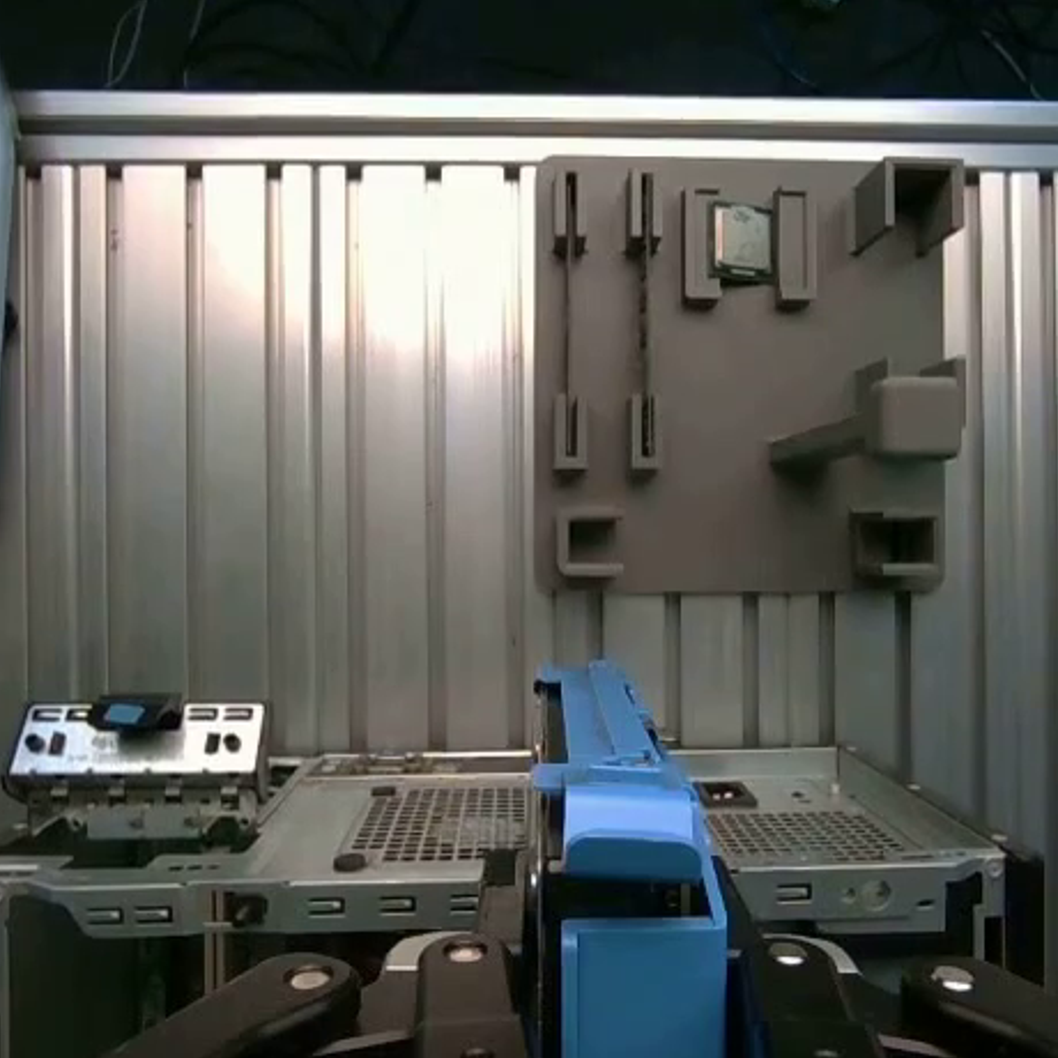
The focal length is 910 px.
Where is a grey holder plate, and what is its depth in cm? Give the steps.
Position in the image: (668, 495)
Edges: (749, 162), (749, 589)
Apparent span = 589 - 162 = 427 px
Real span ≈ 21.6 cm
Depth = focal length × real span / apparent span = 910 × 21.6 / 427 = 46.0 cm
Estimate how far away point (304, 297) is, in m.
0.458
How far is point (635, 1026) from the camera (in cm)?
11.2
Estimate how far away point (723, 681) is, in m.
0.463
